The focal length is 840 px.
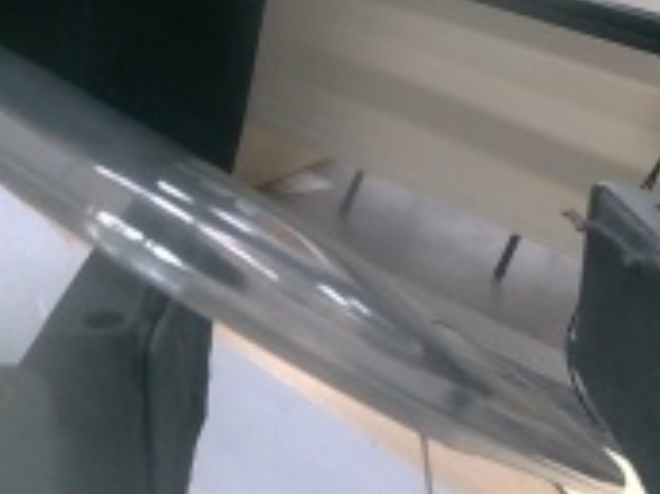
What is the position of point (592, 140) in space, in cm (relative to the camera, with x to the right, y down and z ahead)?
(43.4, -17.6, 138.0)

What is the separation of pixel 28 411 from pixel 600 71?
1382mm

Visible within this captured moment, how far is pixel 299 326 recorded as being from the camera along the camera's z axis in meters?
0.08

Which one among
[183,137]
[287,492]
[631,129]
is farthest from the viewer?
[183,137]

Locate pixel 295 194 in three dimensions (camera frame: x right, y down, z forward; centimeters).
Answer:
(-8.8, -13.4, 212.2)

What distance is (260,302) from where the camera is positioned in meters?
0.08

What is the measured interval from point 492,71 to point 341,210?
0.71m

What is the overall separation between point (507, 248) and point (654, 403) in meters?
1.91

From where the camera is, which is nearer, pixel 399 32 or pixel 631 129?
pixel 631 129

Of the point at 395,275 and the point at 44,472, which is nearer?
the point at 44,472

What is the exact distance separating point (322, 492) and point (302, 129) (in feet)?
4.94

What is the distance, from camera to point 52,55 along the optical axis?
1540 millimetres

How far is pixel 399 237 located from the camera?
199.7 cm

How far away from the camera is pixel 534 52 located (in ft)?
4.58

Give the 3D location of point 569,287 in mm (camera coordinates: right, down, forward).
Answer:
(536, 89, 1891)

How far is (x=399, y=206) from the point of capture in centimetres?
214.7

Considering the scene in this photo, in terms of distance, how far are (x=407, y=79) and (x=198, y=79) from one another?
0.40 m

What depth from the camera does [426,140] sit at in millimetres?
1587

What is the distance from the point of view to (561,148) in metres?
1.42

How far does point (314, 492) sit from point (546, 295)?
1.62m

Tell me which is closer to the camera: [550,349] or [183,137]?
[183,137]

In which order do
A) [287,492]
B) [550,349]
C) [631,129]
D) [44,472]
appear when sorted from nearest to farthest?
[44,472]
[287,492]
[631,129]
[550,349]

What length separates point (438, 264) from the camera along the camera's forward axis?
1.91 metres
